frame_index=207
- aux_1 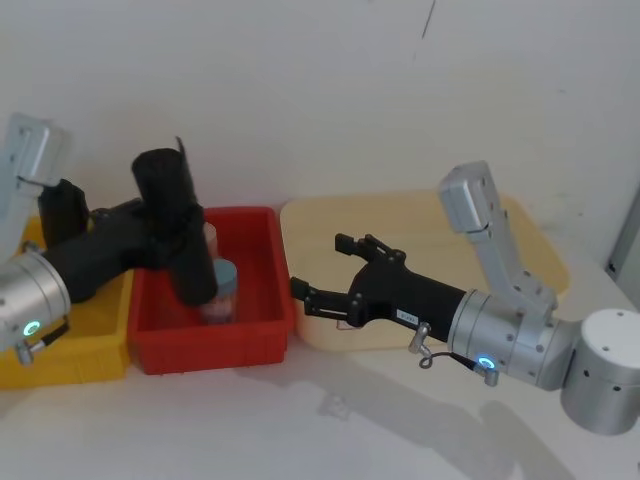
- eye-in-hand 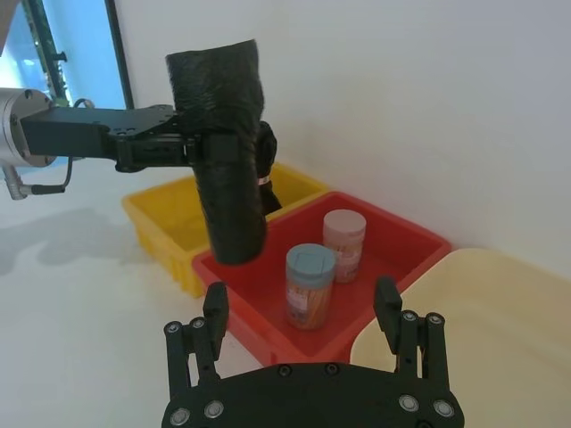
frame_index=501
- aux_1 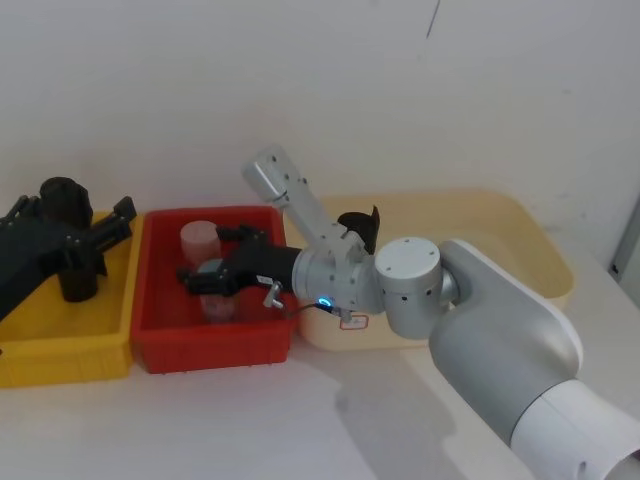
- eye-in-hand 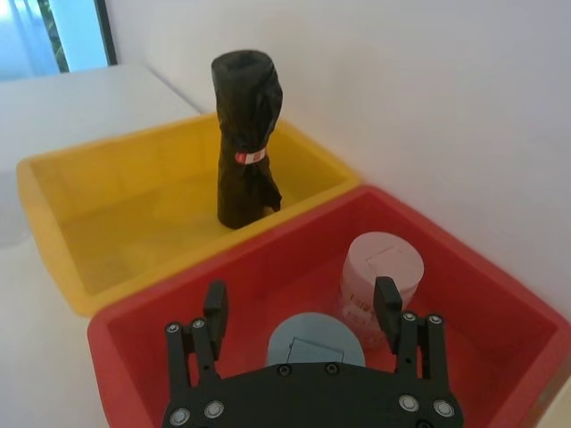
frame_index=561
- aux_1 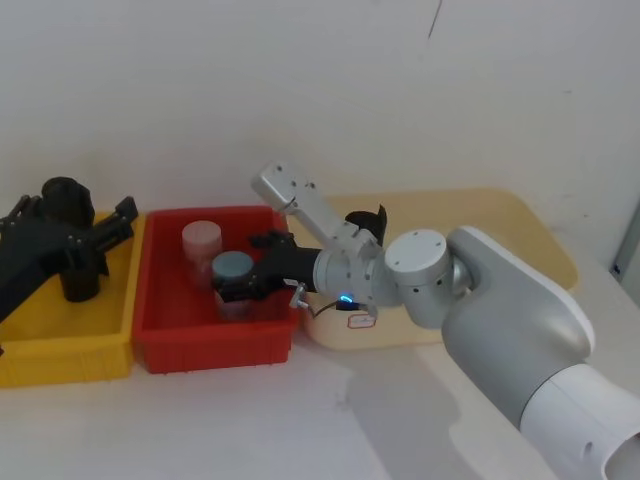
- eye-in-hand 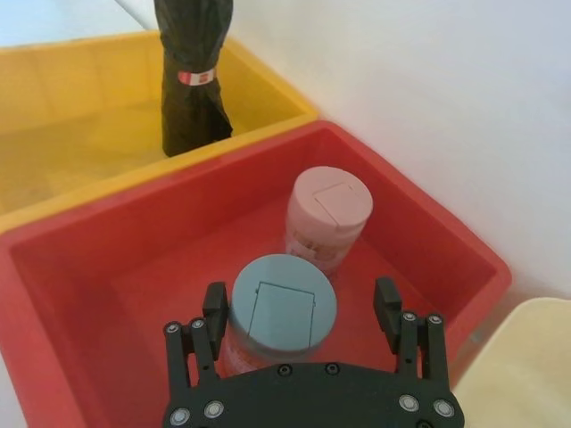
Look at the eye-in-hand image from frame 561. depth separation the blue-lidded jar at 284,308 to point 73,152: 15.4 cm.
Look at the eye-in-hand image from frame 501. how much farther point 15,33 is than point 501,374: 150.5 cm.
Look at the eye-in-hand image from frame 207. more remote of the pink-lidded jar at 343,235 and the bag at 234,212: The pink-lidded jar.
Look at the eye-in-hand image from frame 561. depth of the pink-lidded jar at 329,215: 19.9 cm.
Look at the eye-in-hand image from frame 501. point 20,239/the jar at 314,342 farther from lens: Point 20,239.
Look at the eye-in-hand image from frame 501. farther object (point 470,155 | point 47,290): Point 47,290.
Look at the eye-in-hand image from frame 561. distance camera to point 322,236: 20.3 cm.
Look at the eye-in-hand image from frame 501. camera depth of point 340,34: 28.8 cm.
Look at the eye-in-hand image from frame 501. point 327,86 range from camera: 32.0 cm.
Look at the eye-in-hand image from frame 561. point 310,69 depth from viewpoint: 29.3 cm.
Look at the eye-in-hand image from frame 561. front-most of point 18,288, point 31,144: Point 18,288.
